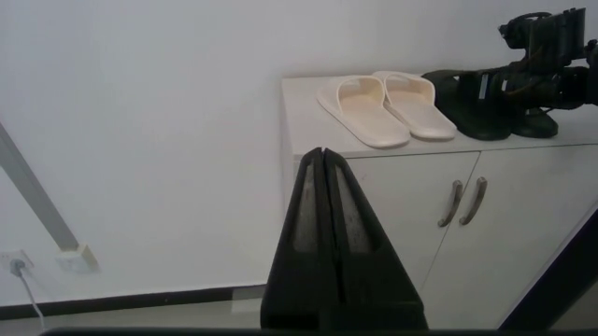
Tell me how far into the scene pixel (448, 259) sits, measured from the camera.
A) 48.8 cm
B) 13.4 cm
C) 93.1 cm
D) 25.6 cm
A)
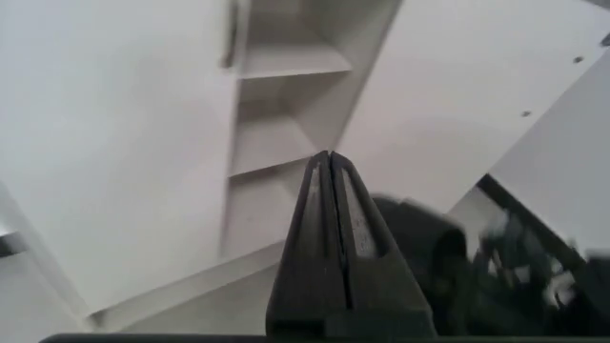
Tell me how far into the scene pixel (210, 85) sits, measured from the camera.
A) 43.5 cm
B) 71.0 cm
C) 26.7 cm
C)
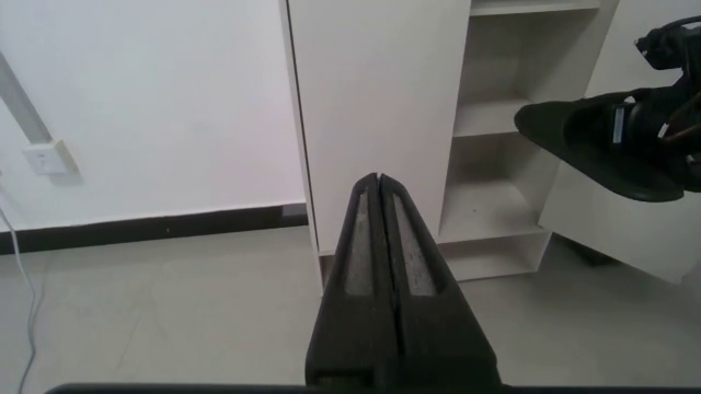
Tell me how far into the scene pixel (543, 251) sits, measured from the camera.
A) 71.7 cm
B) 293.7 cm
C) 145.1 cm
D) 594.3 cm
A)
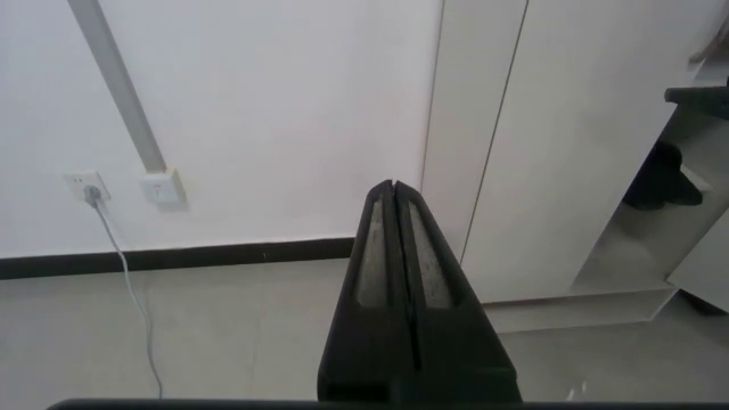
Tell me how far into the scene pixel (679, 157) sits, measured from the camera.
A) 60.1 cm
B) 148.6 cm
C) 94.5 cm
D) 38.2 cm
A)
